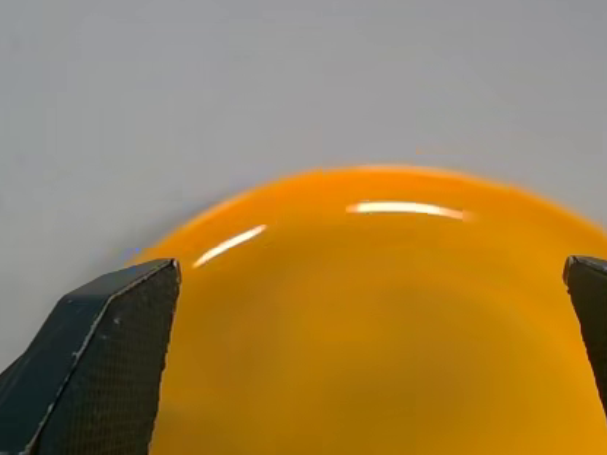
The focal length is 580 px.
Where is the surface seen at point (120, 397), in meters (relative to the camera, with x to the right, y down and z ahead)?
(-0.024, 0.022, 0.075)

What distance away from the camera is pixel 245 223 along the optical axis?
8.28 inches

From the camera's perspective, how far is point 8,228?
0.739 feet

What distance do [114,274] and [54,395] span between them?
31mm

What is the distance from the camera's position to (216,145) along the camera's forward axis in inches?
10.02

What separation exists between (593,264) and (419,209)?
0.429 ft

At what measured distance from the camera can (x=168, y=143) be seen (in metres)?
0.256

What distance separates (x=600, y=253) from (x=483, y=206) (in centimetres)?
4.5

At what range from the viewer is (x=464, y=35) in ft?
1.036

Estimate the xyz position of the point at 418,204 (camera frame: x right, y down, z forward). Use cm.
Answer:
(4.5, -0.9, 22.3)

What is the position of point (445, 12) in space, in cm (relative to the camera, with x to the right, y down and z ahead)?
(8.3, -12.6, 33.3)

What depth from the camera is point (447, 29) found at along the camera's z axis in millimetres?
321

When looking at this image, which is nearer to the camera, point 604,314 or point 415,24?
point 604,314

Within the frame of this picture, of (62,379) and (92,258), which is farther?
(92,258)

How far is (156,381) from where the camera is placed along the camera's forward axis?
3.53 inches

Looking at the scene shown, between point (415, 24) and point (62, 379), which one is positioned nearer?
point (62, 379)

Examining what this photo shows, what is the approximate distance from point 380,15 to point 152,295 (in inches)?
11.22

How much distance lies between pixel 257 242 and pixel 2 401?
0.149 m

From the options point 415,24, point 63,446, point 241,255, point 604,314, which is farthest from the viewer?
point 415,24

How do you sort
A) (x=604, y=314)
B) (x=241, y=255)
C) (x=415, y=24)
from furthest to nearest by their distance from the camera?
(x=415, y=24) → (x=241, y=255) → (x=604, y=314)

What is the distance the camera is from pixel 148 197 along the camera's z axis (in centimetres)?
23.3

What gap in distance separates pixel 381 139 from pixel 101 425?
208mm

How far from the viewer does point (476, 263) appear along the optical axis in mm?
208
